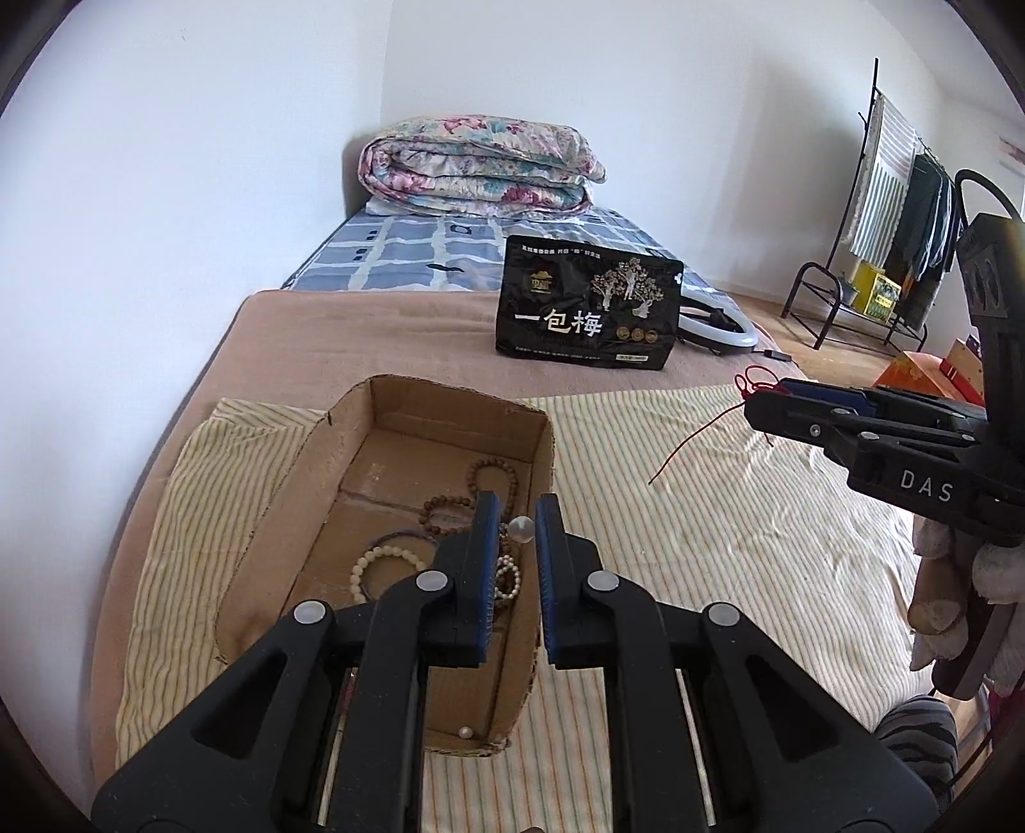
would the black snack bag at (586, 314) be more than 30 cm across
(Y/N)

N

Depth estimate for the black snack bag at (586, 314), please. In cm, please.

48 cm

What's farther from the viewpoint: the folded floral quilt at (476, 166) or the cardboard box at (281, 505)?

the folded floral quilt

